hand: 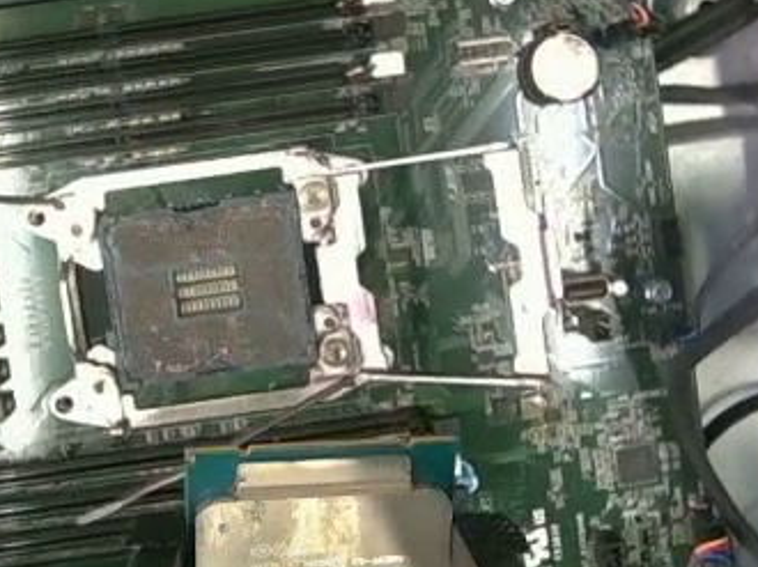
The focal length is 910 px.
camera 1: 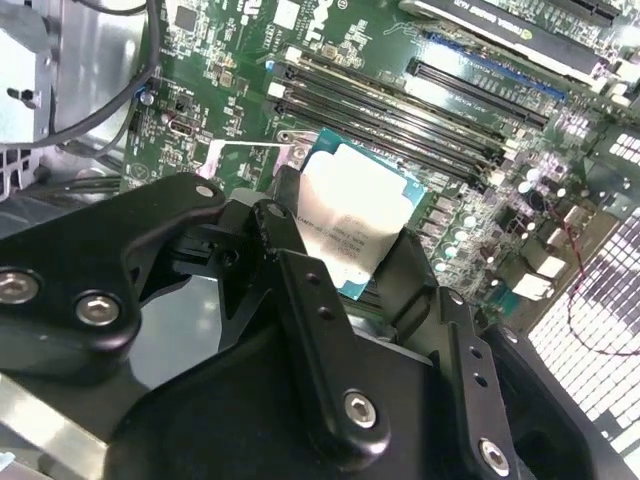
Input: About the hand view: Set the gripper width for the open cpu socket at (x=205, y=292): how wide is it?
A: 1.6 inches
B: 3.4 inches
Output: B
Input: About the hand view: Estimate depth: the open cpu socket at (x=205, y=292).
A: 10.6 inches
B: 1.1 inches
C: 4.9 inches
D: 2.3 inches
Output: A
